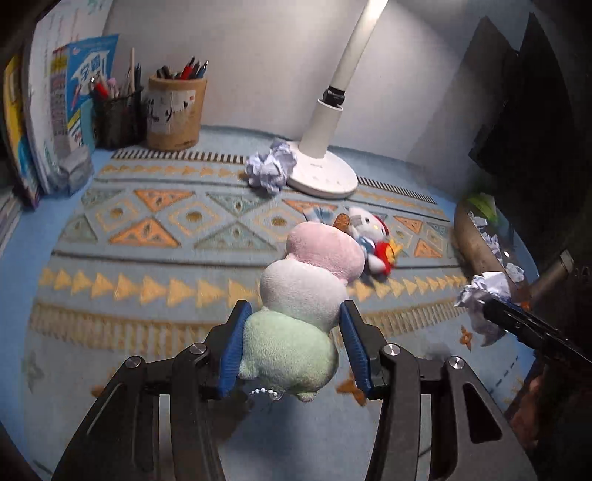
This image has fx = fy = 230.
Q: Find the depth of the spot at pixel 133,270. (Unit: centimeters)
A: 17.3 centimeters
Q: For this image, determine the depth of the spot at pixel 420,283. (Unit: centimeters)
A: 27.8 centimeters
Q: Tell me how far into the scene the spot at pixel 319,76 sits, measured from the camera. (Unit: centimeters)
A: 32.5 centimeters
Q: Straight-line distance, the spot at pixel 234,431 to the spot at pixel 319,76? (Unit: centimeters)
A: 49.3 centimeters
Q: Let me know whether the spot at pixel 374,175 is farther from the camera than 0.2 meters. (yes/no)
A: yes
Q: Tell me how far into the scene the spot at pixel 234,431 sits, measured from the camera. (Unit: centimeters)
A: 11.9 centimeters
